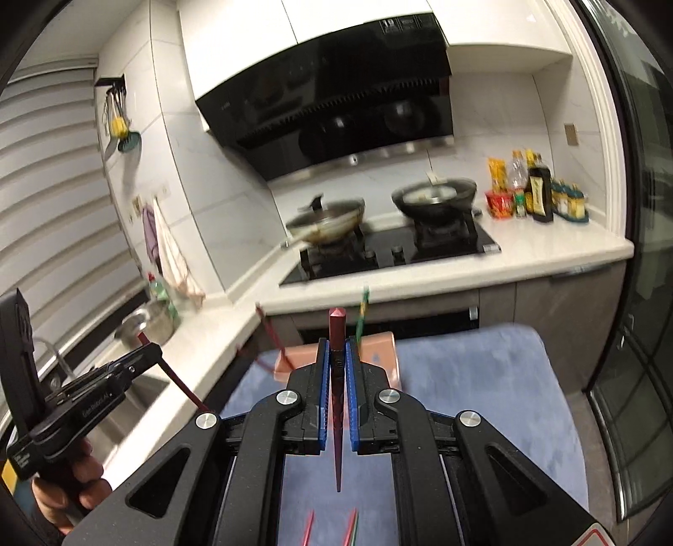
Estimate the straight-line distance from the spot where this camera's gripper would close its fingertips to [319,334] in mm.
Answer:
758

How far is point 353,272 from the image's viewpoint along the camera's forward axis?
854 millimetres

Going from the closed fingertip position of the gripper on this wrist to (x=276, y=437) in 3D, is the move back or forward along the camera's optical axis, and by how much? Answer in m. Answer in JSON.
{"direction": "back", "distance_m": 0.069}

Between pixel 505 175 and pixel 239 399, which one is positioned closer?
pixel 239 399

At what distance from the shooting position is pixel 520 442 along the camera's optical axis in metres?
0.266

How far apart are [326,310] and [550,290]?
0.714 m

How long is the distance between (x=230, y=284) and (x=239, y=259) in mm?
120

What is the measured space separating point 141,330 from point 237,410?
0.491 m

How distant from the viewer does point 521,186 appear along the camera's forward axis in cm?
86.9

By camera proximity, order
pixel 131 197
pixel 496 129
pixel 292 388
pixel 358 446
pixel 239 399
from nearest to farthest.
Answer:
pixel 358 446, pixel 292 388, pixel 239 399, pixel 131 197, pixel 496 129

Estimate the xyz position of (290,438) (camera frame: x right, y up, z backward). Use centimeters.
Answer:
(-1.4, -4.5, -6.5)

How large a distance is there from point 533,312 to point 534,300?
0.144ft

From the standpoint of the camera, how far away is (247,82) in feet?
2.176

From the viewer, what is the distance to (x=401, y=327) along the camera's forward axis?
78.4 centimetres

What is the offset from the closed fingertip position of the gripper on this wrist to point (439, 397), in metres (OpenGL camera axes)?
(0.179, -0.169, -0.277)

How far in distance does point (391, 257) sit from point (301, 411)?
32.49 inches

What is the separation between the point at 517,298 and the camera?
64.1cm

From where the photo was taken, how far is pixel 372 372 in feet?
0.313

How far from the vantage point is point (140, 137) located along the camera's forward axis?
2.116 ft

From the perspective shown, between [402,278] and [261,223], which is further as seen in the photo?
[261,223]

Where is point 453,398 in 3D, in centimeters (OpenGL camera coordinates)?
(20.2, -20.4, -39.4)

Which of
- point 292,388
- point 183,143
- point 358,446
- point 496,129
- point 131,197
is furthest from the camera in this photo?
point 496,129

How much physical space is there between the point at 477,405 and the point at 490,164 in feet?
3.423

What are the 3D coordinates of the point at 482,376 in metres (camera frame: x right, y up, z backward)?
(0.268, -0.174, -0.408)

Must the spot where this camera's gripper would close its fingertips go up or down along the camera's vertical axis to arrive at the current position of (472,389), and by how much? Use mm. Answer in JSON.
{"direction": "down", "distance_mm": 155}

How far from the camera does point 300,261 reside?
1008 millimetres

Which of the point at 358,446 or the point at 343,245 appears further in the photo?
the point at 343,245
